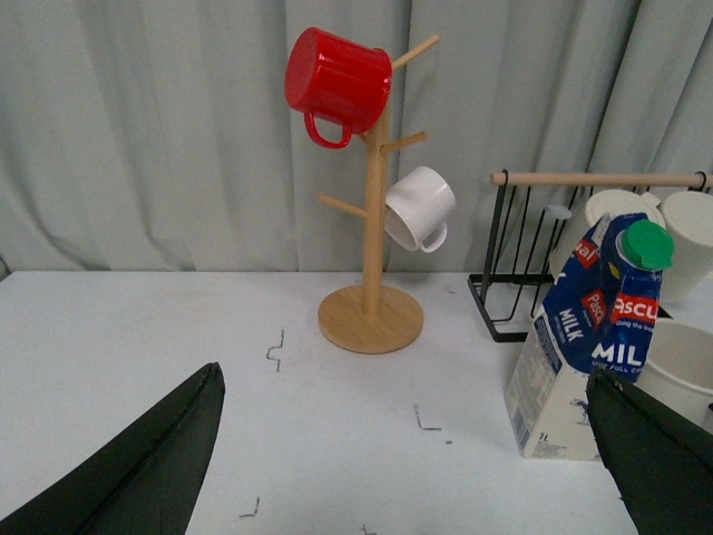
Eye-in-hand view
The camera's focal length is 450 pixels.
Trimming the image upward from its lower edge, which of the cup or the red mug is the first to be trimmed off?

The cup

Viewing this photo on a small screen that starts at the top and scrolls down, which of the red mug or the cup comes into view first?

The red mug

